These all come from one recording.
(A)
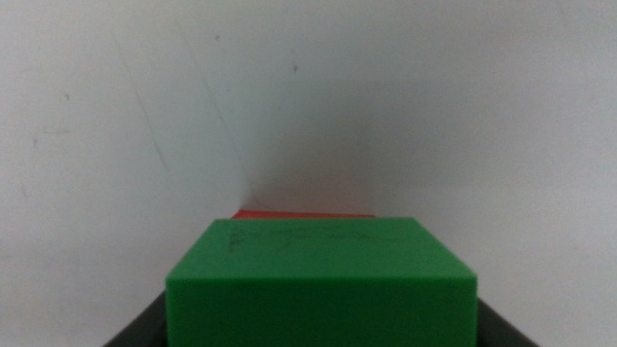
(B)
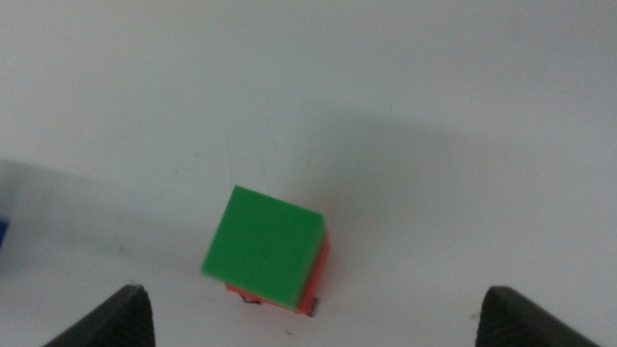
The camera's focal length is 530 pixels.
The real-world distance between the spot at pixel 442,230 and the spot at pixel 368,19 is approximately 6.7 inches.
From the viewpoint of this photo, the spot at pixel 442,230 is 14.7 inches away.
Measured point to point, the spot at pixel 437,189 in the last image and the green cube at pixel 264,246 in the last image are 6.3 inches apart.
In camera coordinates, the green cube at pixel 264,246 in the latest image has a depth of 10.7 inches.
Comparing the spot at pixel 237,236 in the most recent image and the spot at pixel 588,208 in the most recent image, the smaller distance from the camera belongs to the spot at pixel 237,236 in the most recent image.
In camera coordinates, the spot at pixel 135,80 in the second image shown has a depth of 16.5 inches.
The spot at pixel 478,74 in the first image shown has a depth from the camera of 7.7 inches.
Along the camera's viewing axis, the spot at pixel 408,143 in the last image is 15.4 inches out.
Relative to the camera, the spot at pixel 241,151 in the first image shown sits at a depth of 7.6 inches.
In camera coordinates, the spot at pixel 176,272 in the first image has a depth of 3.9 inches.
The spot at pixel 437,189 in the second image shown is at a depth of 15.0 inches.
